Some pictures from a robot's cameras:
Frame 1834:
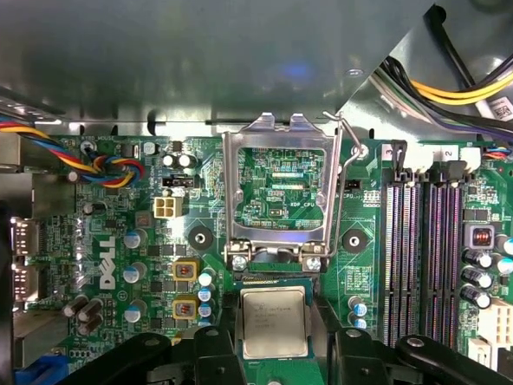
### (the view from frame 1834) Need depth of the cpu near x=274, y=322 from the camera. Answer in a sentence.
The cpu near x=274, y=322 sits 6.3 inches from the camera.

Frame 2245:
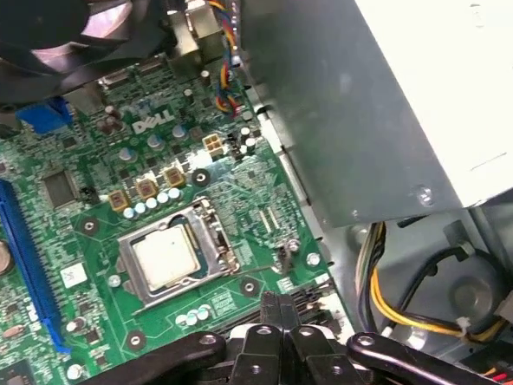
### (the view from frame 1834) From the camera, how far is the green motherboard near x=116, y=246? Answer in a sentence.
From the lens, the green motherboard near x=116, y=246 is about 6.7 inches away.

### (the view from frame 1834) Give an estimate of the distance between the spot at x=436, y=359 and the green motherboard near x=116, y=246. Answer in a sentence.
In the real scene, the spot at x=436, y=359 and the green motherboard near x=116, y=246 are separated by 5.7 inches, point to point.

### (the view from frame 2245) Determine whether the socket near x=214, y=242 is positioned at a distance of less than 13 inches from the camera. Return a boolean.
True

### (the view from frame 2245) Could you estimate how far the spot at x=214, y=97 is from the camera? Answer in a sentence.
The depth of the spot at x=214, y=97 is 9.1 inches.

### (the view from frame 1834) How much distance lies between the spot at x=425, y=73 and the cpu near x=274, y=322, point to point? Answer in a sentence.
The real-world distance between the spot at x=425, y=73 and the cpu near x=274, y=322 is approximately 5.8 inches.

